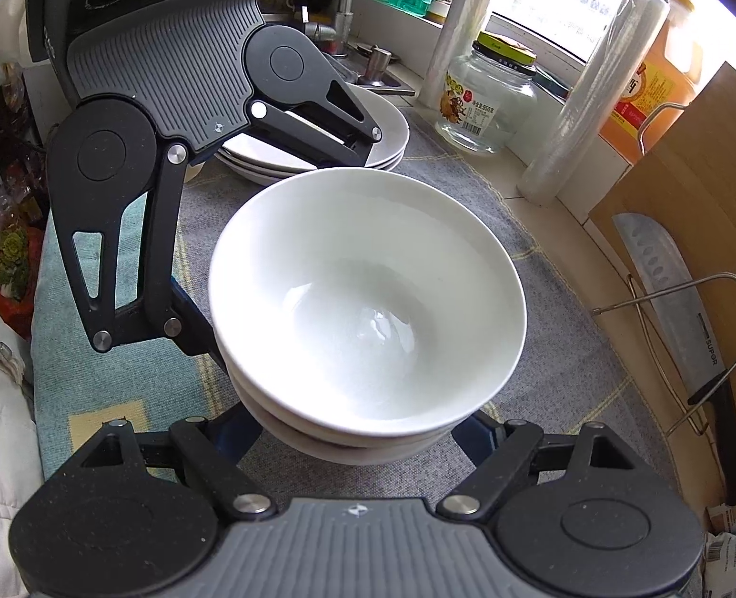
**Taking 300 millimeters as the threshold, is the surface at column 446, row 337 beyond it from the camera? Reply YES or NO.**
NO

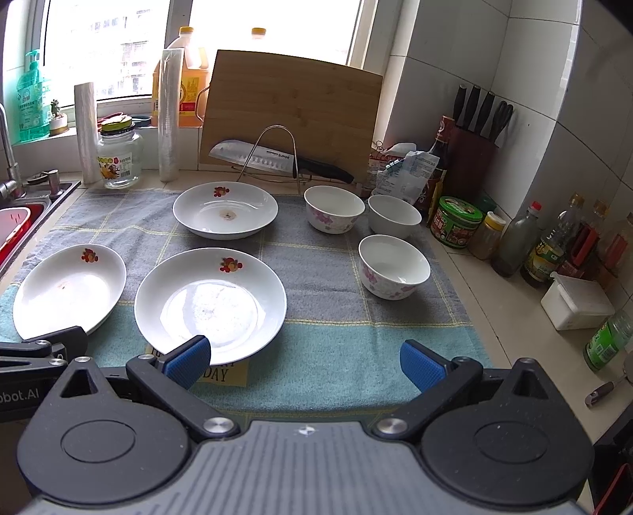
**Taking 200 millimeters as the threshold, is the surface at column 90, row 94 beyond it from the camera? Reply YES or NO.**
YES

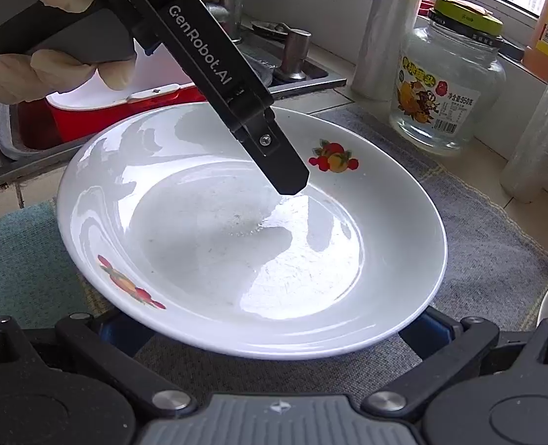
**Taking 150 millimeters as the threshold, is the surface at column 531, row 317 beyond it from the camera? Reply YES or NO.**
YES

